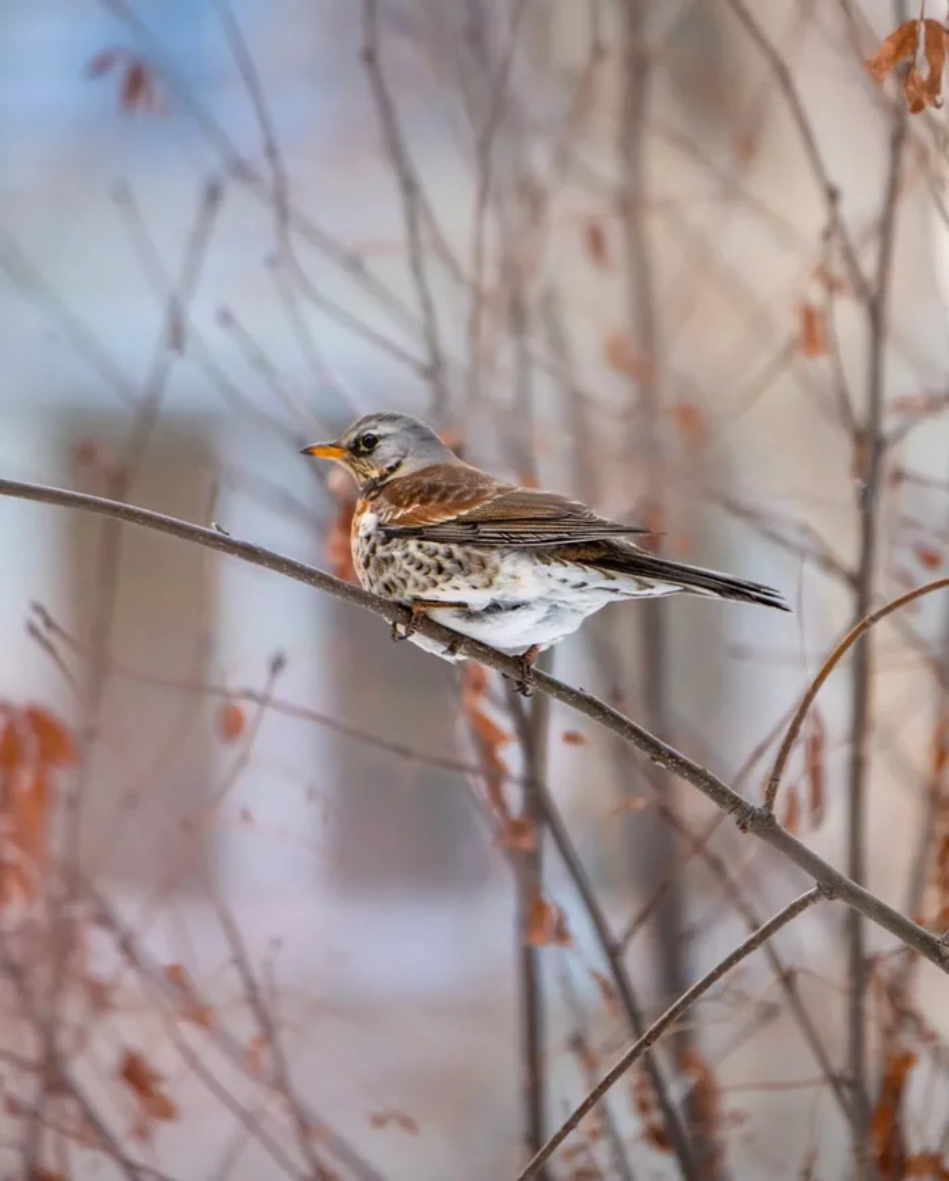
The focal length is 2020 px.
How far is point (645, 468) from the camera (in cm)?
141.5
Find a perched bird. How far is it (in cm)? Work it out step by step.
Position in the image: (494, 547)
Edge pixels: (303, 453), (786, 608)
Span in the image = sqrt((786 - 303)^2 + (608 - 453)^2) = 507 px
True span ≈ 24.0 cm
Distance from the camera = focal length * true span / span in the image = 2020 * 24.0 / 507 = 95.6 cm
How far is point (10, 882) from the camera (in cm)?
125.9
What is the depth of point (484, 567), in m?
0.947
